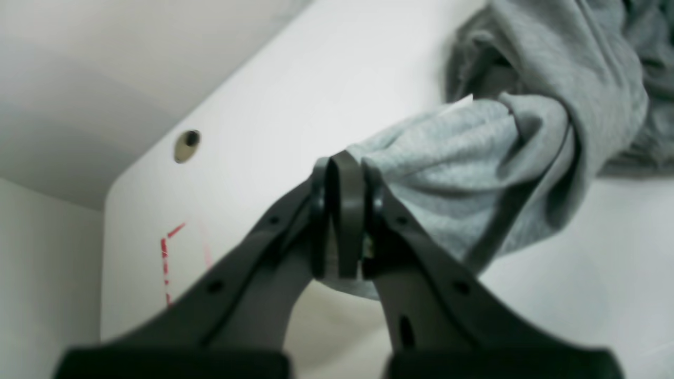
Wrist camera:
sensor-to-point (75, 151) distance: 562 millimeters.
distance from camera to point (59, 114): 500 millimeters.
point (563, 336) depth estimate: 193 millimeters.
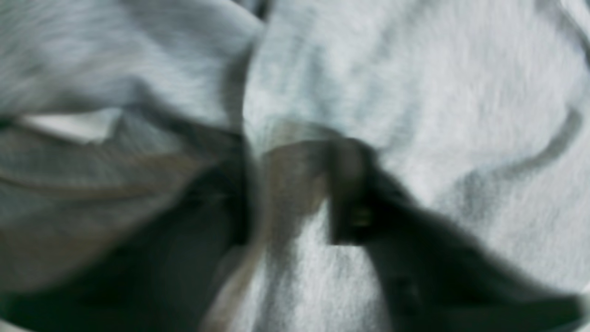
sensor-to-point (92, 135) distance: 95 millimeters.
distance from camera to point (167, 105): 97 millimeters.
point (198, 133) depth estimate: 99 millimeters.
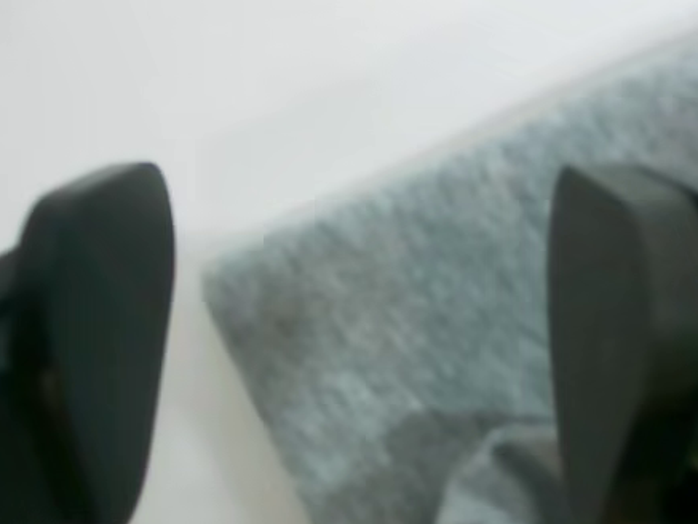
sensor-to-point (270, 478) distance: 186 millimeters.
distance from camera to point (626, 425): 82 millimeters.
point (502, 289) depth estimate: 167 millimeters.
